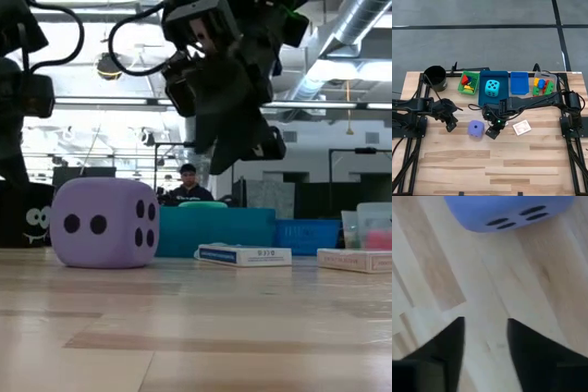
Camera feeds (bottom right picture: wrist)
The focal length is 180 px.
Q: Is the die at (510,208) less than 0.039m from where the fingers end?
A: no
